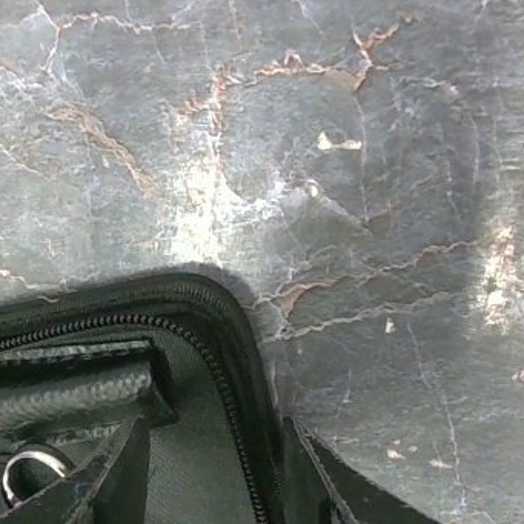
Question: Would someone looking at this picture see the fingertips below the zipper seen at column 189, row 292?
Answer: Yes.

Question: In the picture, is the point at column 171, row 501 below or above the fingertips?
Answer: Below.

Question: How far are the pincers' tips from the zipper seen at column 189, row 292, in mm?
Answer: 35 mm.

